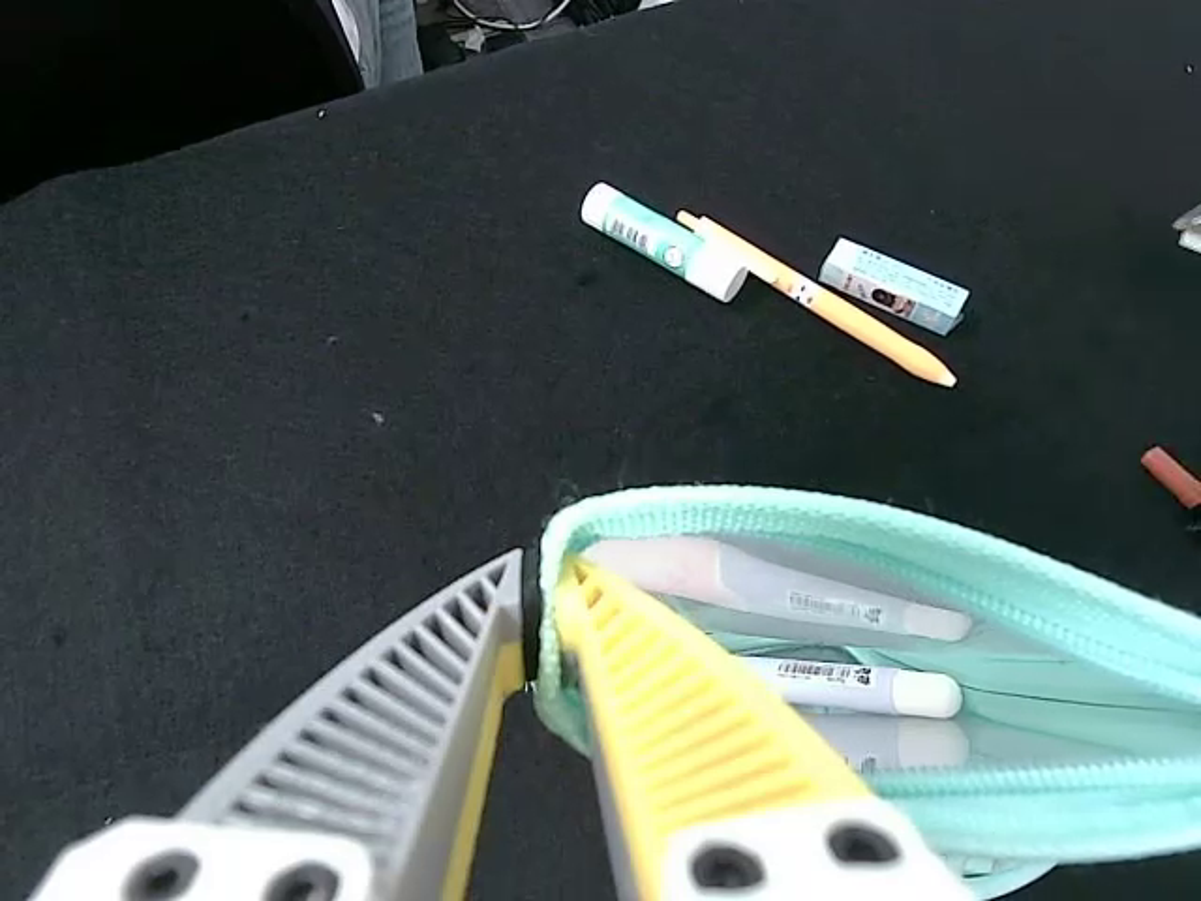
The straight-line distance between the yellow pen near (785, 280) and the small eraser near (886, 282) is 3.7 cm.
